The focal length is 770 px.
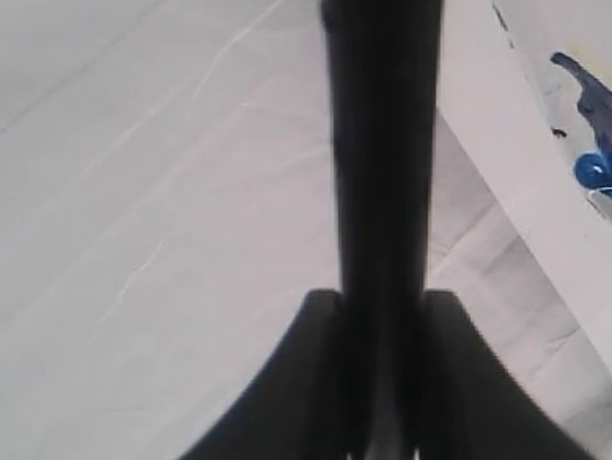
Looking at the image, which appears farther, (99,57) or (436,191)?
(436,191)

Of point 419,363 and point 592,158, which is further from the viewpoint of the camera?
point 592,158

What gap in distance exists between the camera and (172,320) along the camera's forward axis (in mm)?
677

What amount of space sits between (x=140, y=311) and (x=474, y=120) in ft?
1.056

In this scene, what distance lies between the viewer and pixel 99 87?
0.547 m

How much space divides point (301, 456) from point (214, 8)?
0.502m

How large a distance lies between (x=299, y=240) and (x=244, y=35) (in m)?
0.198

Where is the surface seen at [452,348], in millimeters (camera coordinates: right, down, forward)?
(18, 15, 97)

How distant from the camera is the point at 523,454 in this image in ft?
0.249

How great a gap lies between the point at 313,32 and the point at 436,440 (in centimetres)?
51.4

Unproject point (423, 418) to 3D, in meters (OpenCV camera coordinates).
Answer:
(0.016, 0.025, 0.105)

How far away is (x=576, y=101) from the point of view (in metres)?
0.292

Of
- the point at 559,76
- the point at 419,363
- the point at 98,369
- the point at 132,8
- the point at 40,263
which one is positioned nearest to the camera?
the point at 419,363

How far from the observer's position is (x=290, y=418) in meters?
0.084

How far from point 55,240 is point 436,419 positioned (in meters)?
0.545

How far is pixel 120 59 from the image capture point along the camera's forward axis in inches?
21.31

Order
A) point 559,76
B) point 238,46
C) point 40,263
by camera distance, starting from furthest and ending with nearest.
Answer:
point 40,263 > point 238,46 > point 559,76

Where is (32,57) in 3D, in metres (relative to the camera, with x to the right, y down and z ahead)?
(-0.180, -0.115, 0.522)

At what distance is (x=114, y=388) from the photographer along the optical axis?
2.277 ft

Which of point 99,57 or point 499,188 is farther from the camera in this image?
point 499,188

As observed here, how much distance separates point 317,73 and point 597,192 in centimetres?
30.6

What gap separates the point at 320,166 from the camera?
64.8cm

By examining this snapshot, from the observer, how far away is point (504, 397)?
0.086 meters
